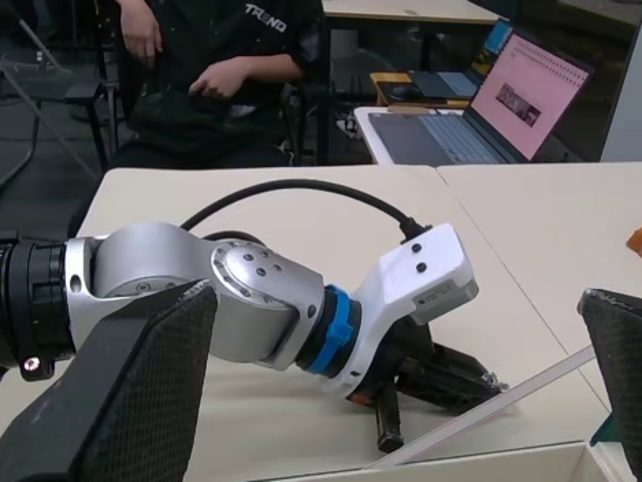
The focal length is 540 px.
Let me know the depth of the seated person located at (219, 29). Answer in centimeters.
It's roughly 131.8 centimeters from the lens.
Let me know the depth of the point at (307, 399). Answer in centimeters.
It's roughly 33.7 centimeters from the lens.
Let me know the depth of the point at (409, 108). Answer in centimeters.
It's roughly 128.9 centimeters from the lens.
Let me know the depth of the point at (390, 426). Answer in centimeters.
It's roughly 29.1 centimeters from the lens.
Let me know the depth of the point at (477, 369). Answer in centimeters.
It's roughly 32.3 centimeters from the lens.
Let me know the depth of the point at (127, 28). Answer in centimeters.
It's roughly 125.6 centimeters from the lens.
